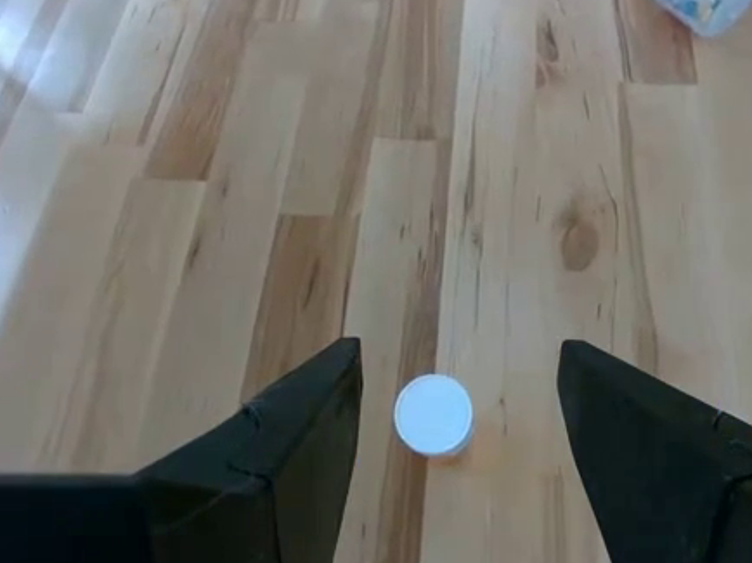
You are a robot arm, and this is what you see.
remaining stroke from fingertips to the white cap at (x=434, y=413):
61 mm.
